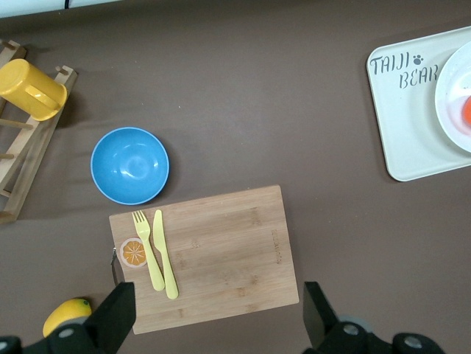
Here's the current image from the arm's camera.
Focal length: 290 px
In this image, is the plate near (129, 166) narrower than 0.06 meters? No.
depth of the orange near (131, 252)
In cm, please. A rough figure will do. 54 centimeters.
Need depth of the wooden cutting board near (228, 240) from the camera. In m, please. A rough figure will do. It's 0.55 meters away.
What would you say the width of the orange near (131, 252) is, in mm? Somewhere near 45 millimeters.
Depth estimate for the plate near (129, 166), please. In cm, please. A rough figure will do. About 53 centimeters from the camera.
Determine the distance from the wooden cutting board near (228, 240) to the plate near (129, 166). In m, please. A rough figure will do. 0.23 meters or so.
